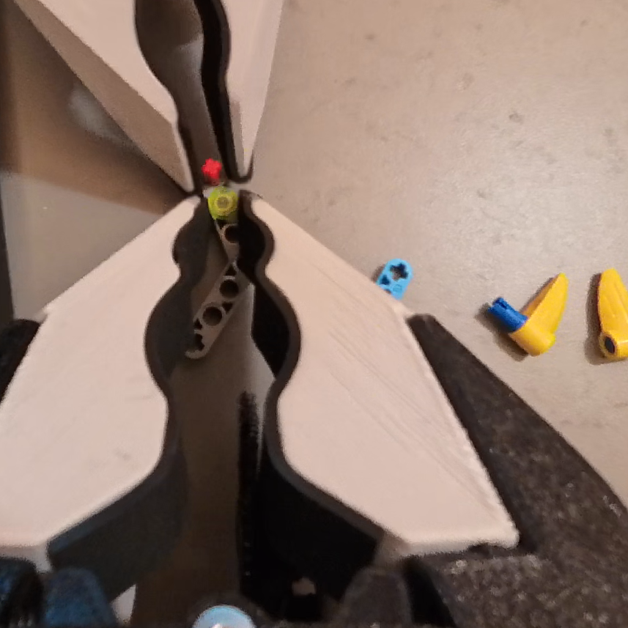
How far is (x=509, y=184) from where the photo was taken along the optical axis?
0.17 metres

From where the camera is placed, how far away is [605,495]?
0.08 m

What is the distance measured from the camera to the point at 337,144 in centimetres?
16.4

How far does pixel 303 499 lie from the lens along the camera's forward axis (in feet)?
0.23

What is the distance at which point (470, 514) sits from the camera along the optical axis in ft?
0.23

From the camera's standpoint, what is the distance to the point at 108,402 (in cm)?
7.8

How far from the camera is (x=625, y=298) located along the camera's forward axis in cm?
16.3

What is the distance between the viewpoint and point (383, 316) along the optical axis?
9.8 cm
